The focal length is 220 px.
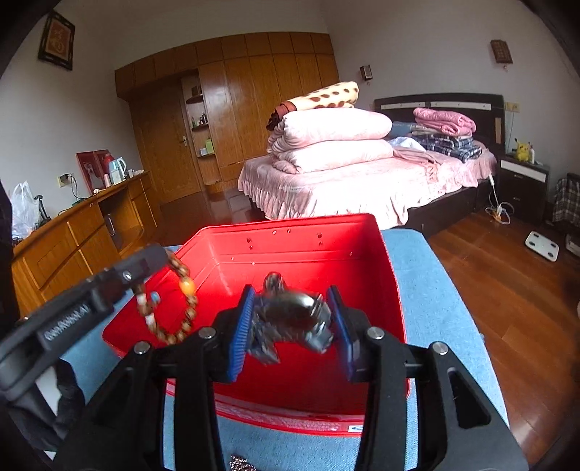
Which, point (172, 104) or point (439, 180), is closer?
point (439, 180)

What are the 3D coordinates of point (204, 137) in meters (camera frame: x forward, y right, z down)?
(3.068, -1.361, -1.575)

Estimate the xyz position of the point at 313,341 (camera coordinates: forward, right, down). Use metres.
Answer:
(0.092, 0.010, 0.046)

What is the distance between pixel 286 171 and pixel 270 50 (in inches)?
118.52

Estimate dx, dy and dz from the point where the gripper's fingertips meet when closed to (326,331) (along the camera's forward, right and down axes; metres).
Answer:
(-0.036, 0.015, 0.006)

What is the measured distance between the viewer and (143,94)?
2.495m

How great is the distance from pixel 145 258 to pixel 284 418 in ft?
0.426

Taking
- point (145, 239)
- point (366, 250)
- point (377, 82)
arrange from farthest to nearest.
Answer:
point (377, 82) > point (145, 239) > point (366, 250)

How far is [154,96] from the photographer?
2671 mm

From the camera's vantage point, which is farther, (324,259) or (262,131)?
(262,131)

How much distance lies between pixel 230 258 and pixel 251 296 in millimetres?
245

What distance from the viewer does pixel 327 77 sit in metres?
3.054

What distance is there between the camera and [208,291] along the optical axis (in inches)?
11.50

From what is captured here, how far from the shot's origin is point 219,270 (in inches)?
13.19

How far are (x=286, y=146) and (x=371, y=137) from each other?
0.485 metres

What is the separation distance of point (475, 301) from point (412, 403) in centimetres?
93.5

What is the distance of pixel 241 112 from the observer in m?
2.905

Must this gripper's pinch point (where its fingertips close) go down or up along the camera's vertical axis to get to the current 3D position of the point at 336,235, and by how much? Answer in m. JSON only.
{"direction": "up", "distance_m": 0.039}

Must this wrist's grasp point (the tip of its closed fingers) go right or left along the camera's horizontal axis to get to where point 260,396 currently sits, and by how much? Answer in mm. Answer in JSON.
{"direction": "left", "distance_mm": 26}

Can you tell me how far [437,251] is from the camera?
1.065m

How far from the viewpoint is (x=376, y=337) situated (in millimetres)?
72

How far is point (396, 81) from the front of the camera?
2.123 meters

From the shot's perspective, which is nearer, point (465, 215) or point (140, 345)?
point (140, 345)

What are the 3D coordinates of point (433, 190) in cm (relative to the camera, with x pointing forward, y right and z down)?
(104.0, 79.7, -26.4)

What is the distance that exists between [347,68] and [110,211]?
3794 millimetres

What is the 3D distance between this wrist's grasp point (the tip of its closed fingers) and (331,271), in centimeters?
16.3

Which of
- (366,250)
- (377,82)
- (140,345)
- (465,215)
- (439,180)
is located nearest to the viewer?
(140,345)
